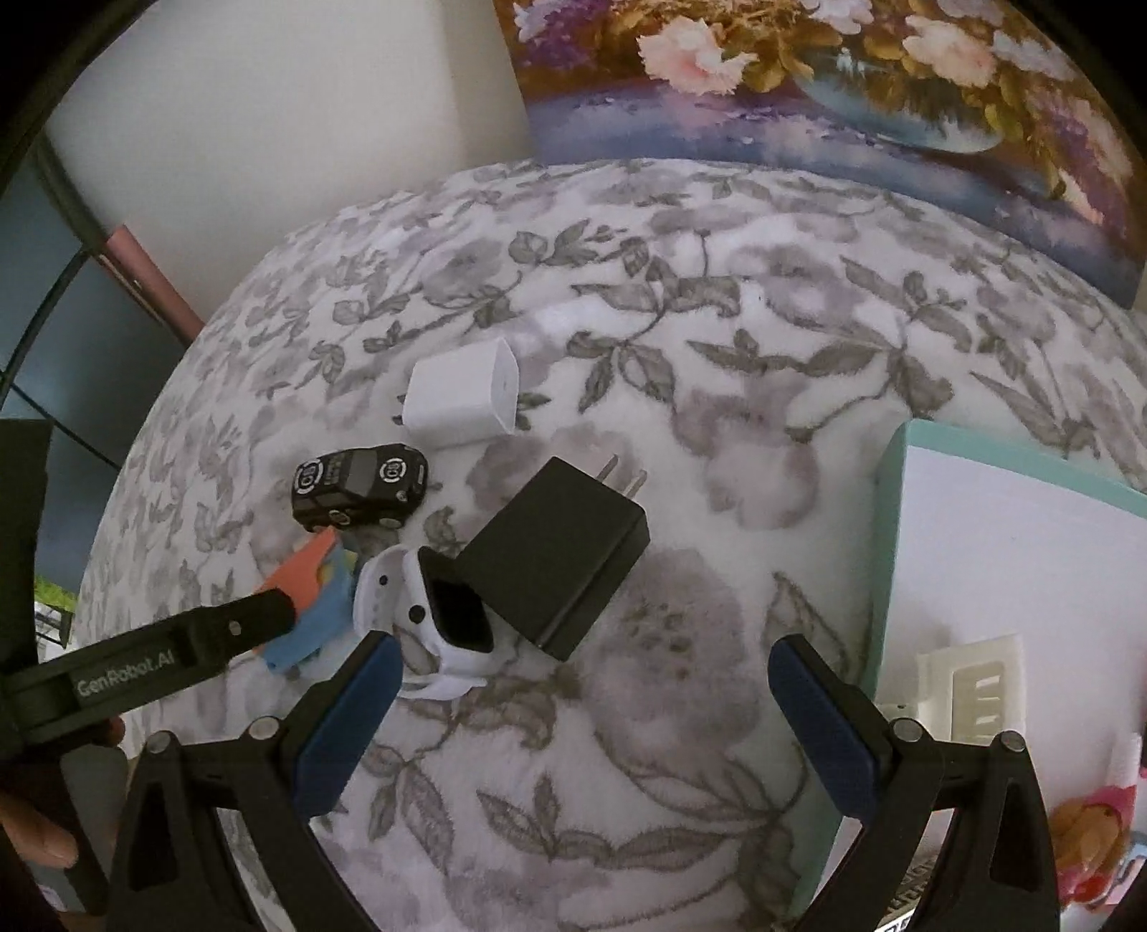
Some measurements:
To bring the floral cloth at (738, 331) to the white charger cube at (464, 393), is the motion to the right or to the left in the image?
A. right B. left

B. left

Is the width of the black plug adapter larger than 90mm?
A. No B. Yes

A. No

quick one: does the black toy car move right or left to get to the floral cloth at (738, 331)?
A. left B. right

B. right

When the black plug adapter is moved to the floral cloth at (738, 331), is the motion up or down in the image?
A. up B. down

A. up

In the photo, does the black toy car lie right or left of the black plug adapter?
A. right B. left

B. left

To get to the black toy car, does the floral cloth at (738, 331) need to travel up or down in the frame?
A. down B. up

A. down

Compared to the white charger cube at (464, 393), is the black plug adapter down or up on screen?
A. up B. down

B. down

